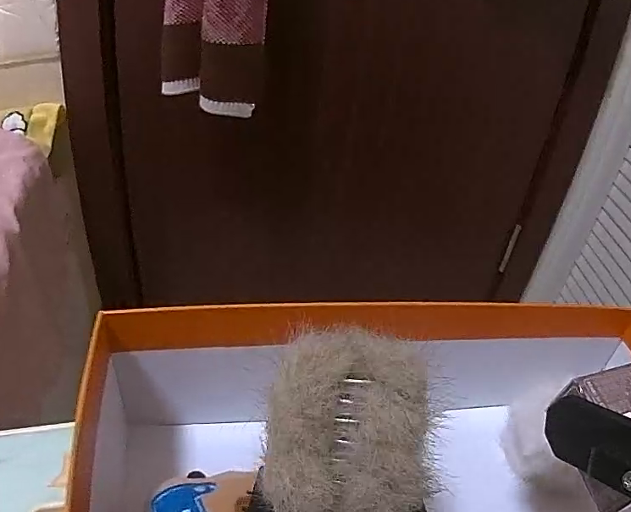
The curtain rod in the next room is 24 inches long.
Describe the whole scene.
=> An open box with an orange rim and white inside sits in front of a dark brown door, holding a furry grey-brown object in the middle and a few other items around it. Pink and brown knitted fabric with white edges hangs in front of the door. Pink and yellow cloth is visible on the left, and a pale slatted surface is on the right.
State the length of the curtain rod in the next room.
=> The curtain rod in the next room is 24 inches long.
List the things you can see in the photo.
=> I can see an orange-rimmed box with a white interior, a furry grey-brown object, a fluffy white item, a tan and blue item, a black object, a dark brown door, hanging striped fabric and some pink and yellow cloth.
Roughly how far is pixel (260, 51) from pixel (312, 267) in the actual scene in cm? Just the number.
=> 42.1
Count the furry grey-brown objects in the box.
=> Just one.
